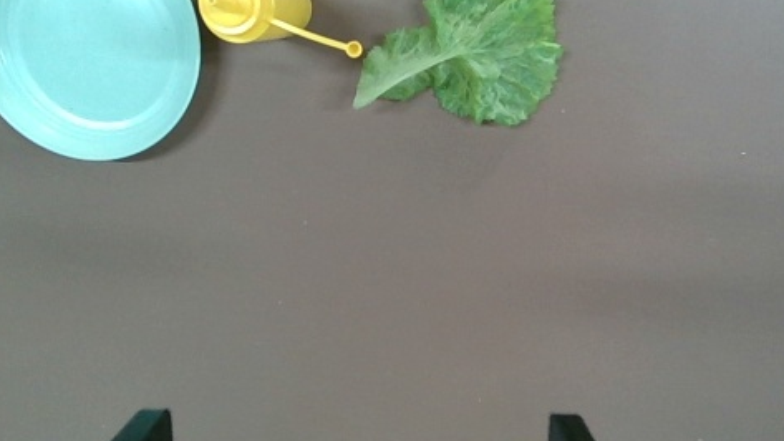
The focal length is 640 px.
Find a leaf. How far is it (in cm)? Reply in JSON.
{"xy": [488, 52], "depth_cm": 51.1}
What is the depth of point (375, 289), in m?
0.590
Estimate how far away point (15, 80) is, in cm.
54.2
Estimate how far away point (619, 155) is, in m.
0.545
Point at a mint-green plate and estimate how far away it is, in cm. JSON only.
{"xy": [78, 14], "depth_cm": 53.0}
